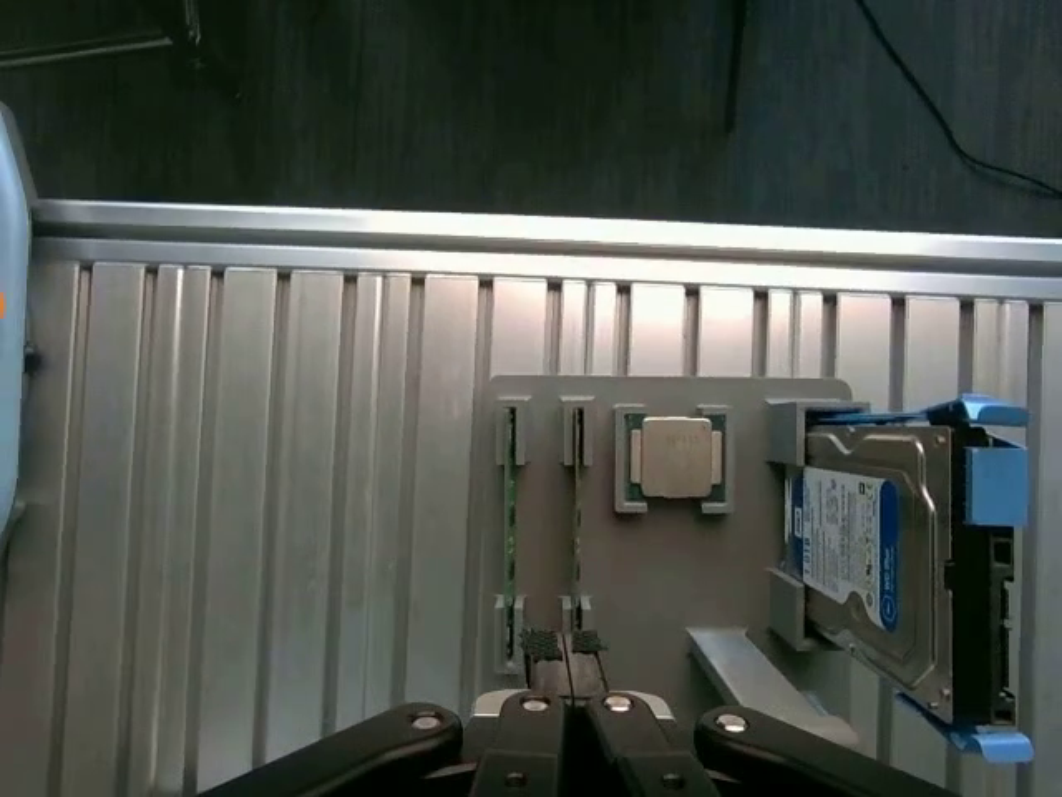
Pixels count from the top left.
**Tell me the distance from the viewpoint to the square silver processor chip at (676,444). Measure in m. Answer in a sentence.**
The square silver processor chip at (676,444) appears at a camera distance of 0.35 m.

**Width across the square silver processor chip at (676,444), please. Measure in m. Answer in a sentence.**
The real-world width of the square silver processor chip at (676,444) is close to 0.04 m.

